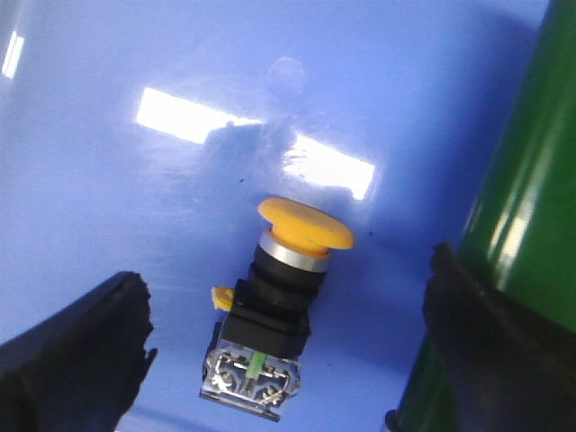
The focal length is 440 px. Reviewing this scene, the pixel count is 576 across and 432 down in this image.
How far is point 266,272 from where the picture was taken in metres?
0.169

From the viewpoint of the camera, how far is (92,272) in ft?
0.627

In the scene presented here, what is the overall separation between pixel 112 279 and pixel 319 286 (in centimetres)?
9.1

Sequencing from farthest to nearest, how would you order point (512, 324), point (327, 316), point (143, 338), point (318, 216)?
1. point (327, 316)
2. point (318, 216)
3. point (143, 338)
4. point (512, 324)

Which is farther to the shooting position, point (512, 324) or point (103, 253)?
point (103, 253)

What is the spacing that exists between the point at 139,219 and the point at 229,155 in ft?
0.155

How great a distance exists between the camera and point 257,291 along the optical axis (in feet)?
0.558

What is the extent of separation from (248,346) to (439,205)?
4.01 inches

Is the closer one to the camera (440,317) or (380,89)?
(440,317)

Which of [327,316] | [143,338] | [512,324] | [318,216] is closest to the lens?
[512,324]

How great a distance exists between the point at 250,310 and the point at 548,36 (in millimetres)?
135

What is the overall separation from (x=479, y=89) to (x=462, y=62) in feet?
0.045

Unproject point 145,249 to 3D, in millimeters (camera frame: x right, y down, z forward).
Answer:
(-62, 23, 191)

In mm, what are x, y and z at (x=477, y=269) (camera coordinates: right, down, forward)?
(58, 23, 137)

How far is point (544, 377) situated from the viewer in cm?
6.6

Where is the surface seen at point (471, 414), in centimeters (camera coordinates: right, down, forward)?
(3.6, 4.3, 8.8)

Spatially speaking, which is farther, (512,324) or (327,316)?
(327,316)

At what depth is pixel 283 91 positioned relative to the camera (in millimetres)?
189

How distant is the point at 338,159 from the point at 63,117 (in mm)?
116

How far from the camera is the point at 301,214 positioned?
0.564 feet

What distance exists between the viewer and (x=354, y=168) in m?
0.193

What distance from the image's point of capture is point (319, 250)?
0.555ft

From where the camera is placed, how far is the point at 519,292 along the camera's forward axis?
133mm
